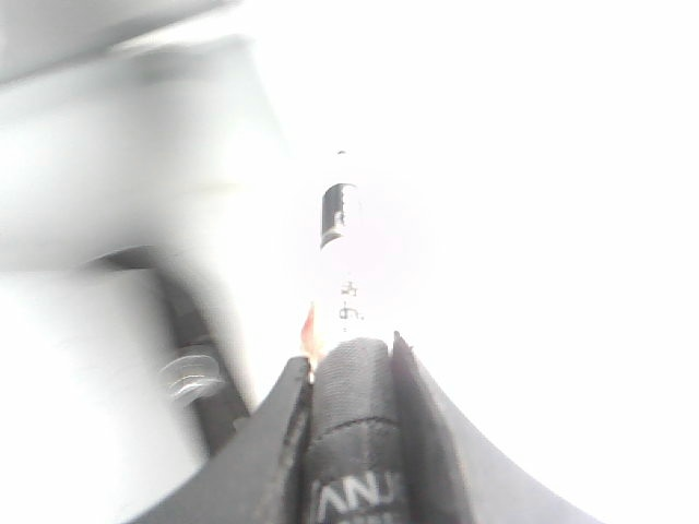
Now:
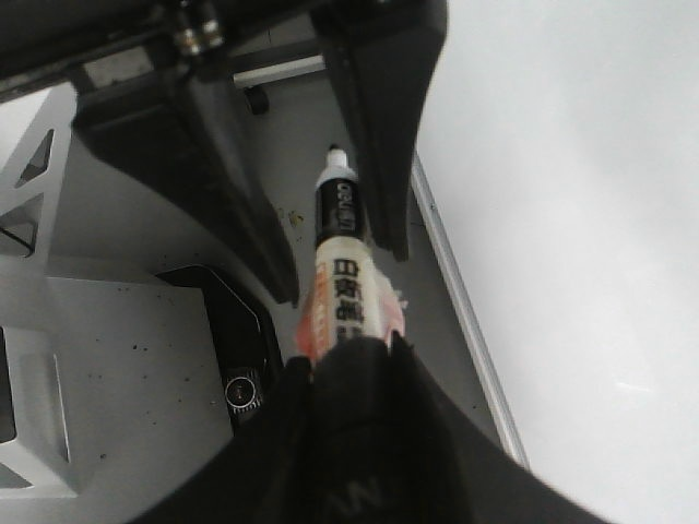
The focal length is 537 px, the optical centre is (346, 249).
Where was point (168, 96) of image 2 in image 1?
moved
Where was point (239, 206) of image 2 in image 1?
moved
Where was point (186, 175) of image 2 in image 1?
moved
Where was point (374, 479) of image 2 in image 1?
on the gripper
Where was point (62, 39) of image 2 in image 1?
moved
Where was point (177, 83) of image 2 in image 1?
moved
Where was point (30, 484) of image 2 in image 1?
out of view
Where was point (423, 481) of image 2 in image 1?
on the gripper
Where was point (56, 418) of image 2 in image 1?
out of view
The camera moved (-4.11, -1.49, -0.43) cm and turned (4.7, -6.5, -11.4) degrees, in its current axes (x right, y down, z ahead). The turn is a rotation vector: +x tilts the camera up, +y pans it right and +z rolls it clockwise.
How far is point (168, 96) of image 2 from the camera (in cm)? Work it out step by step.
In image 1: it moved, so can't triangulate
Estimated depth ≈ 10.8 cm
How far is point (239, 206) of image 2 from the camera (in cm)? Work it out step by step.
In image 1: it moved, so can't triangulate
Estimated depth ≈ 13.3 cm
